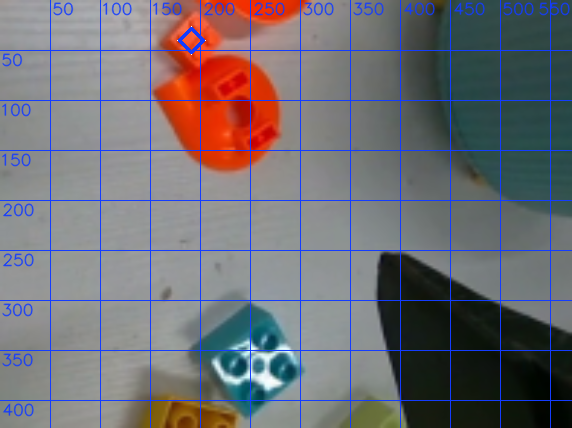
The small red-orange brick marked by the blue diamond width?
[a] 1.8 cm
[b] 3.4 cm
a
